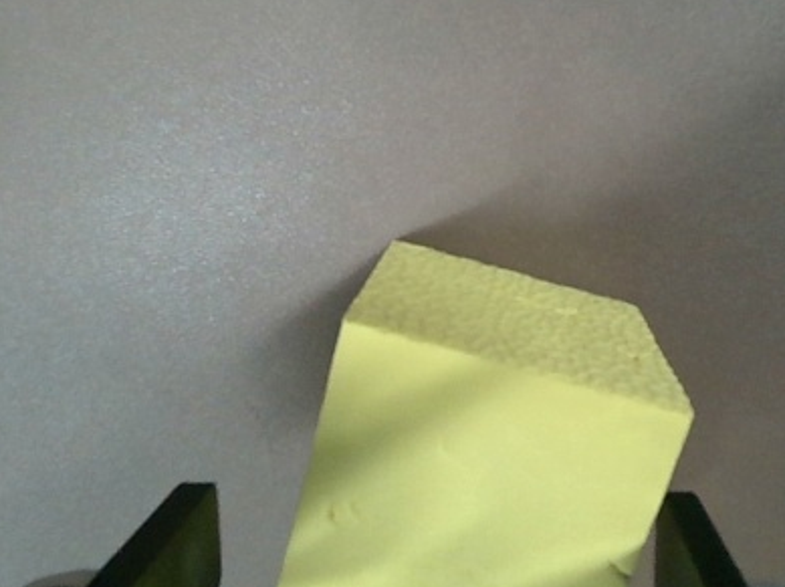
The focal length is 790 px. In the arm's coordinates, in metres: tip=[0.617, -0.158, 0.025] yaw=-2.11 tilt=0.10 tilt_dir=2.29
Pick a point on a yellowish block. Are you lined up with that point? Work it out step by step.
Yellowish block: pixel (481, 521)
Where the gripper would land: (437, 534)
Error right in the picture: about 0.011 m
Error up in the picture: about 0.021 m
Picture right, in the arm's axes = (cos(yaw), sin(yaw)) = (cos(-2.11), sin(-2.11)) = (-0.513, -0.858)
Picture up, in the arm's axes = (-sin(yaw), cos(yaw)) = (0.858, -0.513)
Move = error right * picture right + error up * picture up = 0.011 * (-0.513, -0.858) + 0.021 * (0.858, -0.513) = (0.012, -0.020) m
New position = tip + move = (0.617, -0.158) + (0.012, -0.020) = (0.629, -0.178) m
Length of the move = sqrt(0.012^2 + (-0.020)^2) = 0.023 m
Lined up (within 0.02 m)? 0.023 >= 0.02, so no
